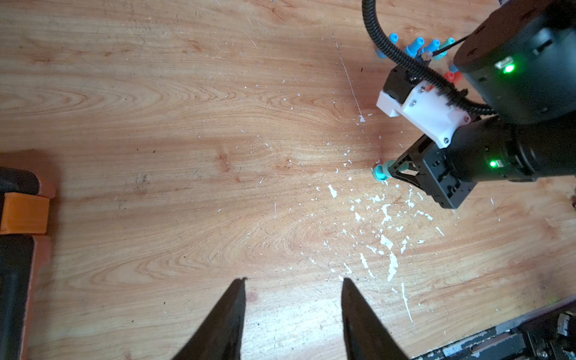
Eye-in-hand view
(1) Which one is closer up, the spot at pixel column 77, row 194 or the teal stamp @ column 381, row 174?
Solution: the spot at pixel column 77, row 194
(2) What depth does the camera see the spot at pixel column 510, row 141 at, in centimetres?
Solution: ~16.6 centimetres
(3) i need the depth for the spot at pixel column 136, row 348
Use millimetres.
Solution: ~214 millimetres
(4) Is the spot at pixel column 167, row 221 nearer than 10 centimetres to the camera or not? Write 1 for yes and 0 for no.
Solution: 0
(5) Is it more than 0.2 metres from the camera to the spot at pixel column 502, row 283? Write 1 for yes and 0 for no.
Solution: 1
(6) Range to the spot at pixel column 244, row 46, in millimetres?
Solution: ~337 millimetres
